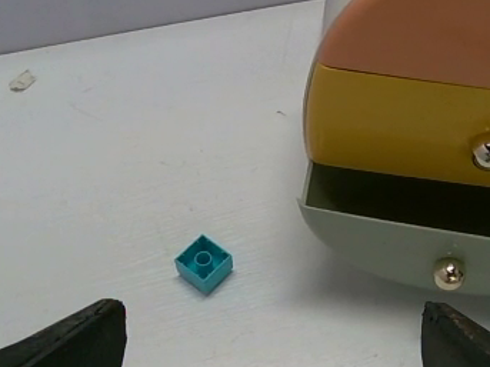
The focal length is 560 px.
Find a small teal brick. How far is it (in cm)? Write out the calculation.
Pixel: (205, 266)
Endpoints: (188, 247), (222, 282)
Size in the image = √((222 - 188)² + (282 - 247)²) = 49 px
Real size ≈ 3.8 cm
Distance from the camera = focal length · real size / size in the image = 560 · 3.8 / 49 = 43.4 cm
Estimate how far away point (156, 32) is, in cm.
61.5
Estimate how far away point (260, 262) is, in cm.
45.6
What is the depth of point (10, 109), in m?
0.545
